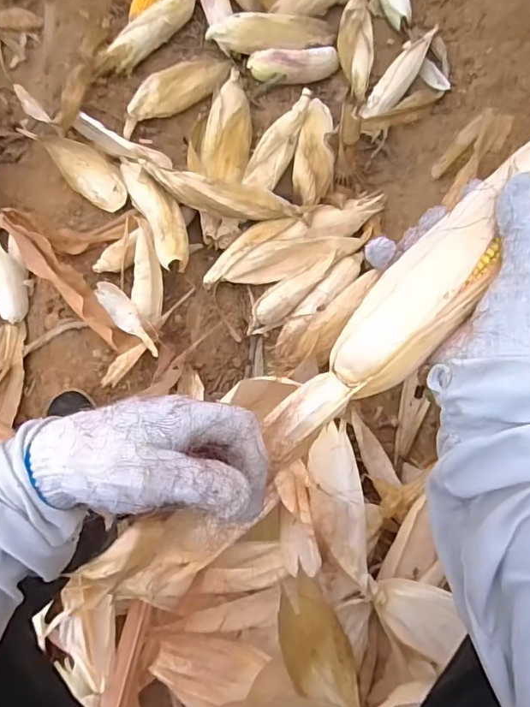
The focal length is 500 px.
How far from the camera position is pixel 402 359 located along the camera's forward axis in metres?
0.336

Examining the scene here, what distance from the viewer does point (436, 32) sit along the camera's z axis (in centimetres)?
96.6

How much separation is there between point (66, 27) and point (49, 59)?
0.069 m

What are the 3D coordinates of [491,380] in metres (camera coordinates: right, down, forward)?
(0.135, 0.016, 0.299)

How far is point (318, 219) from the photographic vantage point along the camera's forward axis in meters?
0.841

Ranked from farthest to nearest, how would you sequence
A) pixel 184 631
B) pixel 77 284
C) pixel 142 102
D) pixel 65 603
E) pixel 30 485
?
pixel 142 102 > pixel 77 284 > pixel 65 603 > pixel 184 631 > pixel 30 485

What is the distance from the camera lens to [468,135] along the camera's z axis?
0.830 m

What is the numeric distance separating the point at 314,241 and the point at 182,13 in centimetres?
56.9

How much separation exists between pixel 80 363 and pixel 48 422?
56.3 centimetres

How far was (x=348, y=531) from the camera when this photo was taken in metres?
0.639

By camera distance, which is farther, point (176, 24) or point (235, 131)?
point (176, 24)

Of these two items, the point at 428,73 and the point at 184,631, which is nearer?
the point at 184,631

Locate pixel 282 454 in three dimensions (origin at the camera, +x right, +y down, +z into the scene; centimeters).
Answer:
(1.3, 7.3, 36.7)

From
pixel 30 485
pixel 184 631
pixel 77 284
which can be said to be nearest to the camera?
pixel 30 485

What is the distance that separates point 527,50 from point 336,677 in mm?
1060

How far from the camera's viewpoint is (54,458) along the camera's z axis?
297mm

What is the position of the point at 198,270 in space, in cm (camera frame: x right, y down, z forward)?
(-12.1, -15.1, 90.8)

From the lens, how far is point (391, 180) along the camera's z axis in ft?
3.085

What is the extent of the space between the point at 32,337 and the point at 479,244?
796mm

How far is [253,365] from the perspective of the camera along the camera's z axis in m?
0.863

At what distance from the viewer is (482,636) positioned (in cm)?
33.1

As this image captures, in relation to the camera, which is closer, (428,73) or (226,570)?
(226,570)

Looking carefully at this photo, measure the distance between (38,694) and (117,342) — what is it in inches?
20.34
